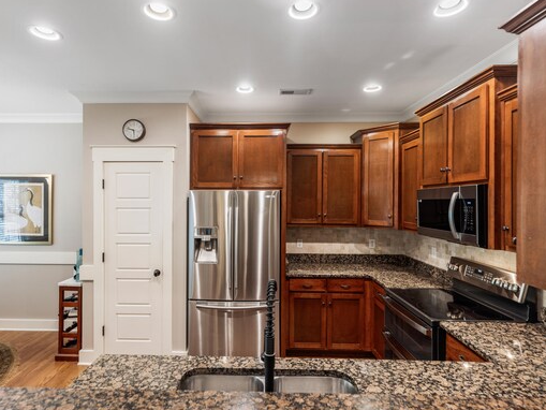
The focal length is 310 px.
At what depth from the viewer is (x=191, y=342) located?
295 cm

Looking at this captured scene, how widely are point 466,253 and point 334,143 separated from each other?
5.98 ft

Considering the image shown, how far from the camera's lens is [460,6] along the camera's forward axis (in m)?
1.72

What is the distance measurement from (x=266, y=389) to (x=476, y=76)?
6.98ft

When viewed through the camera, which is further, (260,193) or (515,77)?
(260,193)

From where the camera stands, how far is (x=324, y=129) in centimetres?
383

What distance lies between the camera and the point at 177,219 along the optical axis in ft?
9.77

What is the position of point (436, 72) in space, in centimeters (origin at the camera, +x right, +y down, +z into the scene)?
(132, -109, 262)

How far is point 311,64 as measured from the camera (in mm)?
2385

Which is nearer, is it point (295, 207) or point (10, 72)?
point (10, 72)

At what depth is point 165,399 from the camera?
0.73 metres

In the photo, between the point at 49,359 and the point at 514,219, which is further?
the point at 49,359

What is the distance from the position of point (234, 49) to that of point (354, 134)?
2.00 meters

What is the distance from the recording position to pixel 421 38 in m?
2.05

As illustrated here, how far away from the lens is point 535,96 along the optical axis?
3.41 ft

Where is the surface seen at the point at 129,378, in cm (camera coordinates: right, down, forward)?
(-53, 64, 110)

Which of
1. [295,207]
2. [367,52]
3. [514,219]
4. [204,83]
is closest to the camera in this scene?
[514,219]

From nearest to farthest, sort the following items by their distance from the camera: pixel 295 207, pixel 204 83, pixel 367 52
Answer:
pixel 367 52 < pixel 204 83 < pixel 295 207

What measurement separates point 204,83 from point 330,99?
131 centimetres

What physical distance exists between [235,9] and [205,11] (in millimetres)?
170

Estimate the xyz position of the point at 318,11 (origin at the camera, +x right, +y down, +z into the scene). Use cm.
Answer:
(24, -106, 170)

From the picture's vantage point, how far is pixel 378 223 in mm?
3352

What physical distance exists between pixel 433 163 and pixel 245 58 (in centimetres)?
165
